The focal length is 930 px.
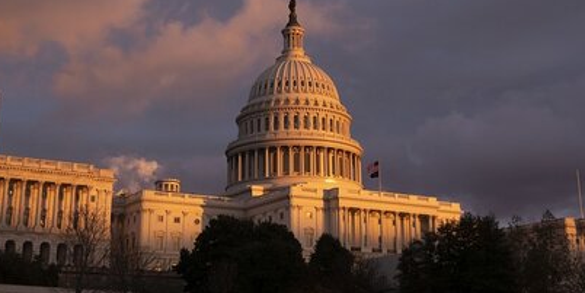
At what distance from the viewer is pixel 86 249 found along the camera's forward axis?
79773mm

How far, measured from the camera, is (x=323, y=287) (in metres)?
75.4

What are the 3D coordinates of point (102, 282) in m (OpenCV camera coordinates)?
(-15.69, 11.18, 77.06)

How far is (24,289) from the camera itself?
7315 cm

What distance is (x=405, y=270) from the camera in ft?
214

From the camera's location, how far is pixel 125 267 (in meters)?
69.1

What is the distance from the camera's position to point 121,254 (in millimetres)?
75941

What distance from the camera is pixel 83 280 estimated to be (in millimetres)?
76750

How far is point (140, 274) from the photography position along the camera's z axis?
7402cm

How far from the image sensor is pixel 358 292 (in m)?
71.1
